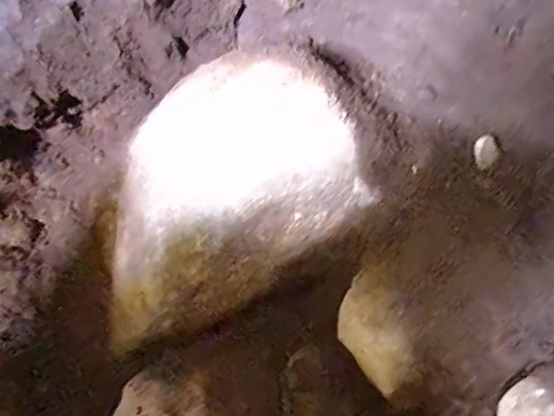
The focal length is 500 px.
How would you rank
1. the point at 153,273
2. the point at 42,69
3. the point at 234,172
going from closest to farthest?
the point at 234,172 < the point at 153,273 < the point at 42,69

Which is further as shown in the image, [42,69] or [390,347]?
[42,69]

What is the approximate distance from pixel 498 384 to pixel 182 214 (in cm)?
28.9

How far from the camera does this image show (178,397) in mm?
480

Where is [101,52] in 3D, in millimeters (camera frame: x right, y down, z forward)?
(-191, -169, 545)

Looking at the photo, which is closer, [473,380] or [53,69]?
[473,380]

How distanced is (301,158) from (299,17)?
211 mm

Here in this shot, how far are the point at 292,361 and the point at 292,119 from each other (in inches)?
9.54

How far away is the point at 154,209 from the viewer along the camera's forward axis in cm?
47.7

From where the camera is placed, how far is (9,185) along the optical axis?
58.6 centimetres

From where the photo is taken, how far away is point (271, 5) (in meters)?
0.56

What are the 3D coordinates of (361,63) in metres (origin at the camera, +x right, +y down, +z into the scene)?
(0.093, -0.158, 0.550)

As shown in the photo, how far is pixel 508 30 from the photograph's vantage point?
436mm

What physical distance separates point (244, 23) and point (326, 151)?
22.8cm

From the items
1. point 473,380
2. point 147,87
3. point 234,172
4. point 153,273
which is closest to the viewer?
point 473,380

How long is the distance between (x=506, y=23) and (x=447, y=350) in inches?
11.10

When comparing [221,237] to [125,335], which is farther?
[125,335]

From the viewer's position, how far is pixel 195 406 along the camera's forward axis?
1.579ft

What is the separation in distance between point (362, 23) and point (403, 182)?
0.592 feet

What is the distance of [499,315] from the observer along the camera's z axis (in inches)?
15.05

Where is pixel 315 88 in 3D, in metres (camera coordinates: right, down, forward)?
(0.034, -0.106, 0.445)

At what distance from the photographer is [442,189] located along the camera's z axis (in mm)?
468

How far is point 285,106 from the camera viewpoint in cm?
43.5
